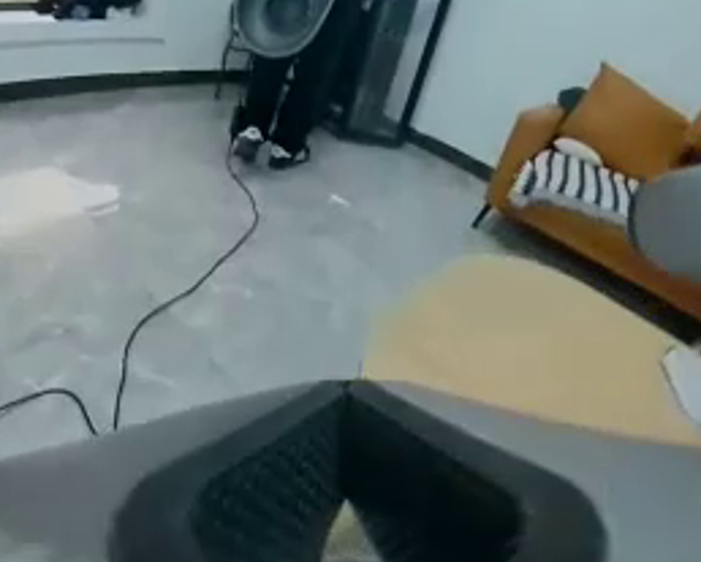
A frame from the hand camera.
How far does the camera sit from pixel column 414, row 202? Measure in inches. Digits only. 66.5
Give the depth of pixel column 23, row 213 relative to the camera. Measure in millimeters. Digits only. 974
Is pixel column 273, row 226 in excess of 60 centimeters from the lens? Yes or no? Yes.
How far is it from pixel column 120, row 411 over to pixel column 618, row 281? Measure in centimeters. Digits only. 178.1
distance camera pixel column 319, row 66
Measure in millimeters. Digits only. 1399
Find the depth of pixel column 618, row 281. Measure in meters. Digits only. 1.582
